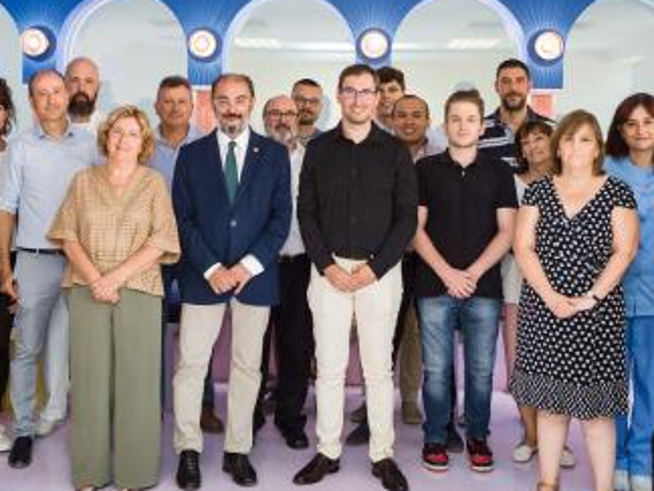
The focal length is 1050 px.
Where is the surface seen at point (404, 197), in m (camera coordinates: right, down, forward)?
(0.35, -0.22, 4.73)

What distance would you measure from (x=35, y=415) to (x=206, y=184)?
1.78 metres

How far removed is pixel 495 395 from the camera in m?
6.64

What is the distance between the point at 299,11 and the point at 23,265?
36.7 feet

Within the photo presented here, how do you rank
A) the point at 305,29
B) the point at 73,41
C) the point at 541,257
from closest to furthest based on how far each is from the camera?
the point at 541,257 → the point at 73,41 → the point at 305,29

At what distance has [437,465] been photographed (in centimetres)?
503

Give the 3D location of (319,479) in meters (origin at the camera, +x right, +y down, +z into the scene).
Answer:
(-0.04, 1.08, 4.86)

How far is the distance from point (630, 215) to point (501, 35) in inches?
468

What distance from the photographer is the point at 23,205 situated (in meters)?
5.05

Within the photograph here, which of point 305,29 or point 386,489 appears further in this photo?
point 305,29

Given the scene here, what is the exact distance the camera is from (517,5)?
8589mm

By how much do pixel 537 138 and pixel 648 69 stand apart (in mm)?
11203

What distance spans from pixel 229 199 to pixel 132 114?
1.95ft

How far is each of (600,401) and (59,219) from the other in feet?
8.07

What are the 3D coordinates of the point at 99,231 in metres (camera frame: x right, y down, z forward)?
(-1.00, -0.06, 4.57)

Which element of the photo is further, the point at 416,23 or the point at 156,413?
the point at 416,23

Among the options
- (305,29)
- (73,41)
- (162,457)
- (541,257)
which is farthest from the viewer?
(305,29)

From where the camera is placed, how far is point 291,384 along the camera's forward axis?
5.45 meters

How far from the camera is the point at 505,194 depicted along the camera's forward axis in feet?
16.2

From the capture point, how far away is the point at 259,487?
4.78 meters

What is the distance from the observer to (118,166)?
458 centimetres

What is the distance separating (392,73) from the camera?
625cm

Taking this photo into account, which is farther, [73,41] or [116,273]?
[73,41]
